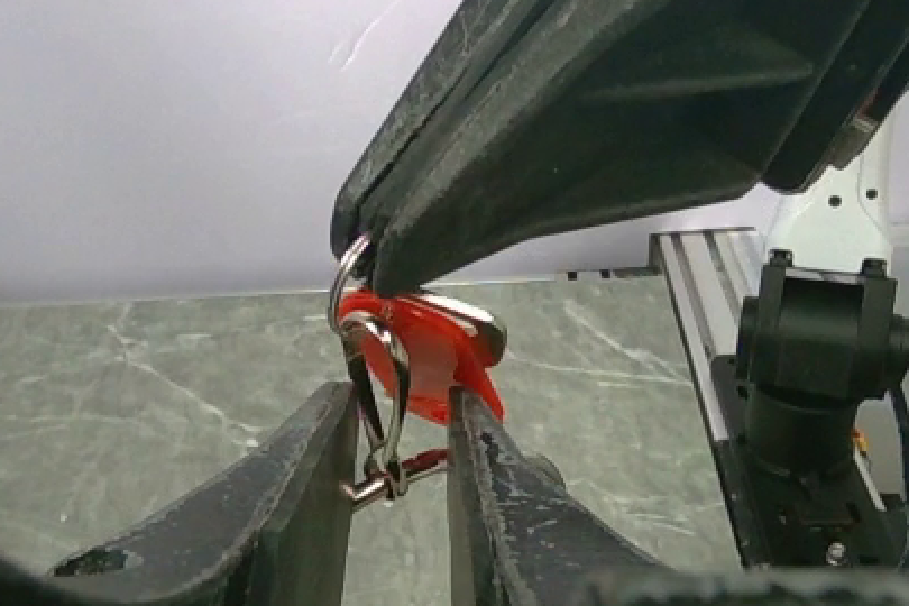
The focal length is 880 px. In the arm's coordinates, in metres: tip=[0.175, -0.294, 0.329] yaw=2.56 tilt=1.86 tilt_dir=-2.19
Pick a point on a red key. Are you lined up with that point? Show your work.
Red key: pixel (450, 353)
Going straight down, the gripper lands at: (442, 415)
Error right in the image ≈ 0.003 m
Error up in the image ≈ 0.002 m
Image right, in the arm's axes = (cos(yaw), sin(yaw)) = (cos(2.56), sin(2.56)) = (-0.836, 0.549)
Image up, in the arm's axes = (-sin(yaw), cos(yaw)) = (-0.549, -0.836)
Move = error right * image right + error up * image up = 0.003 * (-0.836, 0.549) + 0.002 * (-0.549, -0.836) = (-0.004, 0.000) m
Target = tip + move = (0.175, -0.294) + (-0.004, 0.000) = (0.171, -0.294) m
Distance to move = sqrt((-0.004)^2 + 0.000^2) = 0.004 m
Lined up (within 0.02 m)? 0.004 < 0.02, so yes
